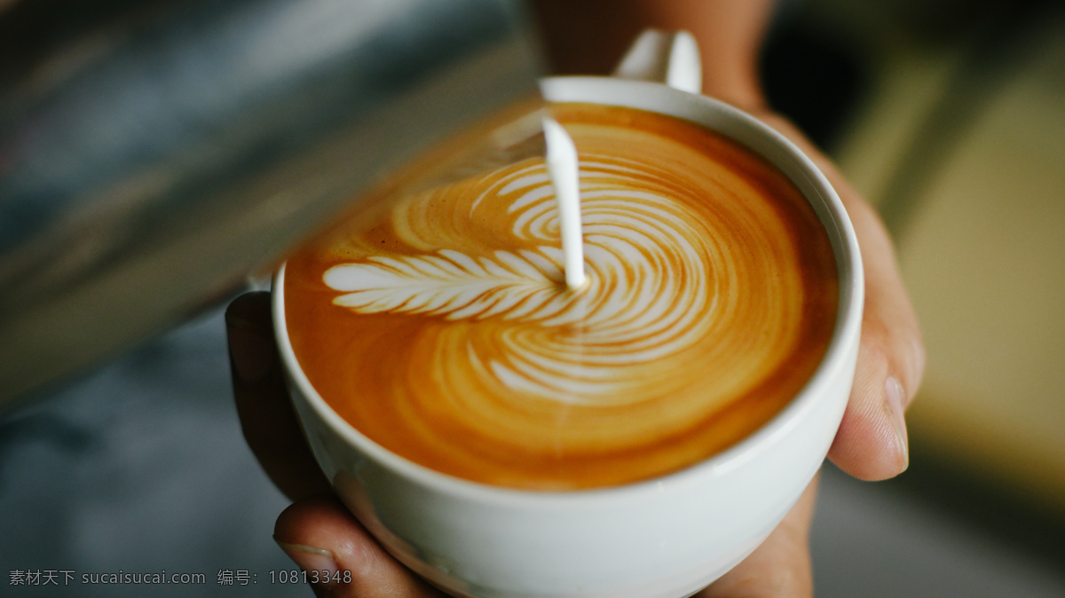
**Question:** Any idea how wide the coffee cup body at [627, 515] is in cm?
**Answer:** 9.3 centimetres

**Question:** Depth reading at the coffee cup body at [627, 515] in cm?
**Answer:** 16.9 centimetres

